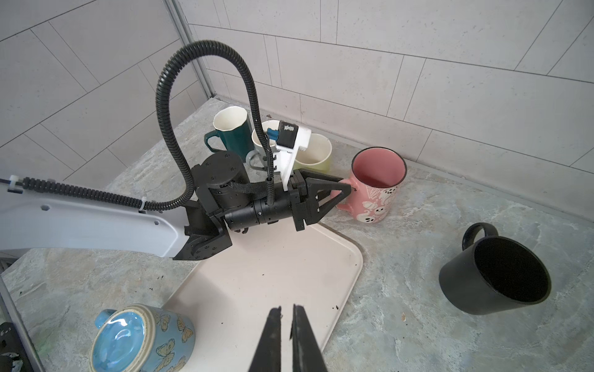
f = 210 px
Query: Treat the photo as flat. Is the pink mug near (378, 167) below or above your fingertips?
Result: Above
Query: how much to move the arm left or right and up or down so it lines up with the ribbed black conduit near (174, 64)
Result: Left 73 millimeters and up 101 millimeters
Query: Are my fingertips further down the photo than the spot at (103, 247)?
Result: Yes
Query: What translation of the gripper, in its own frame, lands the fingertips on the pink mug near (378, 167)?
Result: Right 177 millimeters, down 35 millimeters and forward 309 millimeters
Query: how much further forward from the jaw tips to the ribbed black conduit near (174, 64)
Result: 101 millimeters
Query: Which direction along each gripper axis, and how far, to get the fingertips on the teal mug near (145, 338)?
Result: Left 175 millimeters, down 174 millimeters and forward 101 millimeters
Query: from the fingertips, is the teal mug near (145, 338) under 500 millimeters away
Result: Yes
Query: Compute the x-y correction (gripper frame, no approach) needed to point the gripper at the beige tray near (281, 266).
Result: Left 5 millimeters and down 199 millimeters
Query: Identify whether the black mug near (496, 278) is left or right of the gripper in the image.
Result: Right
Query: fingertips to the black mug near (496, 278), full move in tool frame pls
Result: Right 324 millimeters, down 153 millimeters and forward 169 millimeters
